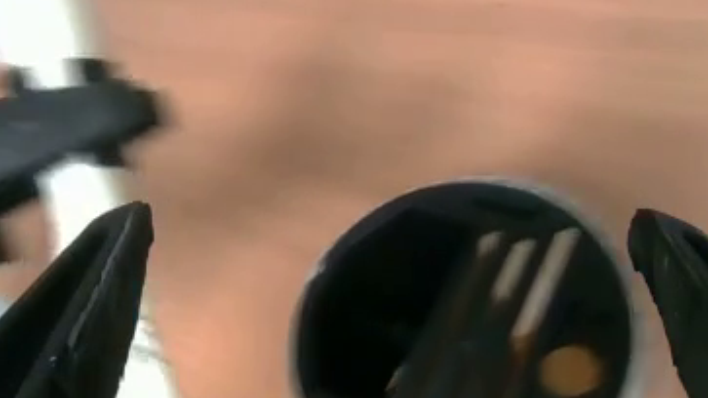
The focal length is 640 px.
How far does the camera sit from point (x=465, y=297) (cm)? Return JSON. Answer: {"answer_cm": 28.0}
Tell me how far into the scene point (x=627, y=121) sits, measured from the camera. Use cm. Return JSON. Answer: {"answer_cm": 55.0}
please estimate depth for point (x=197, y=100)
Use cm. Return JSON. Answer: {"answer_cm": 80.3}
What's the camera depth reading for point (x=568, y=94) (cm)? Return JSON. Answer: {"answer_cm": 59.1}
